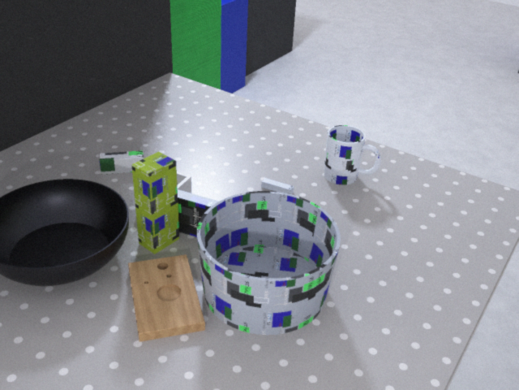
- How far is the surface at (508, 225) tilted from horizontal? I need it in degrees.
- Approximately 0 degrees
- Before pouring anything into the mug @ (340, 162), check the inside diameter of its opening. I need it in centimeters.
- Approximately 6.5 cm
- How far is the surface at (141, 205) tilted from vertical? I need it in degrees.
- Approximately 0 degrees
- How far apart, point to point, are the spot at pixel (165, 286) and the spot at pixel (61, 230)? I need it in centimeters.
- Approximately 22.5 cm
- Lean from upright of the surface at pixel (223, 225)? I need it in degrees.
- Approximately 4 degrees
